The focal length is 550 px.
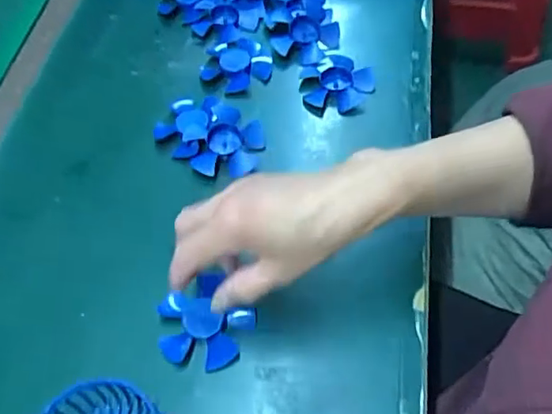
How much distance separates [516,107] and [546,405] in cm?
22.3

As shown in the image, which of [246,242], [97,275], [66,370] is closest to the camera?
[246,242]

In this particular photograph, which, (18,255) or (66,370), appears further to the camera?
(18,255)

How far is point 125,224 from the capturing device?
48.0cm

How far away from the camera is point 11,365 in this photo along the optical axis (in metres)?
0.41

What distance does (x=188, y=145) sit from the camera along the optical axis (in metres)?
0.50

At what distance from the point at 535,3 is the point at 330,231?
5.181 ft

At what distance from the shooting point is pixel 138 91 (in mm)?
556

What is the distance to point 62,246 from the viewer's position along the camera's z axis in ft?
1.54

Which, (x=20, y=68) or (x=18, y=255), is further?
(x=20, y=68)

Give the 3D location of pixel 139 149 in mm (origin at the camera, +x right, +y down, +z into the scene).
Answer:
(-127, -53, 514)

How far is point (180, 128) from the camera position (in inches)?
20.16

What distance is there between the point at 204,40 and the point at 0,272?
307 millimetres

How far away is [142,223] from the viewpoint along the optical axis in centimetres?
48.0

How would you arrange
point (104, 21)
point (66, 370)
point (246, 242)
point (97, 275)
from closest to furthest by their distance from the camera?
1. point (246, 242)
2. point (66, 370)
3. point (97, 275)
4. point (104, 21)

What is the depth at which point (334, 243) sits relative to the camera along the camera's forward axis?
33.3 cm

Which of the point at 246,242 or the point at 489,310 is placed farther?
the point at 489,310

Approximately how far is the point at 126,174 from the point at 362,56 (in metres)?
0.26

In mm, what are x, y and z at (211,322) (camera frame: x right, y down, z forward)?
(-47, 85, 404)

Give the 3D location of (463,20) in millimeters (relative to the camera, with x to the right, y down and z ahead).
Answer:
(530, -526, 1558)

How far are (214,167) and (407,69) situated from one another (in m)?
0.22

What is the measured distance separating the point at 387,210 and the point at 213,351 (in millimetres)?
165

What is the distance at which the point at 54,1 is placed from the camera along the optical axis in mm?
667
